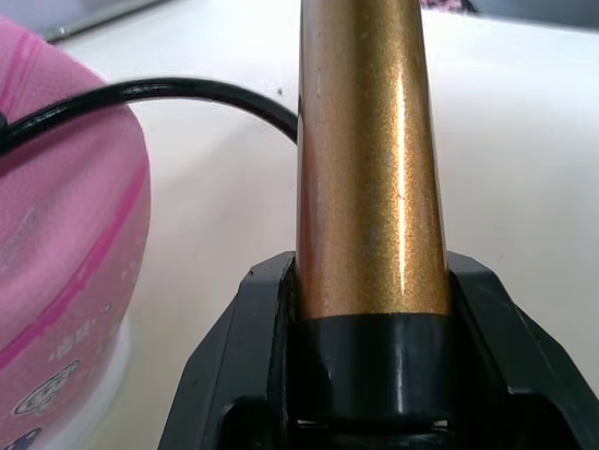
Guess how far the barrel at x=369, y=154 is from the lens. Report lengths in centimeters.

7.6 centimeters

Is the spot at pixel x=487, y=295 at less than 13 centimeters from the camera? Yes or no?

yes

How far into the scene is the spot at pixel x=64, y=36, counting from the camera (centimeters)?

48.5 centimeters

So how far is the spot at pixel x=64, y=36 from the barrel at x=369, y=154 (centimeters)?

53.0 centimeters

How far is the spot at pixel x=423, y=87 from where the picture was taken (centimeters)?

8.5 centimeters

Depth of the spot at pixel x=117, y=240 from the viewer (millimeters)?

134 millimeters

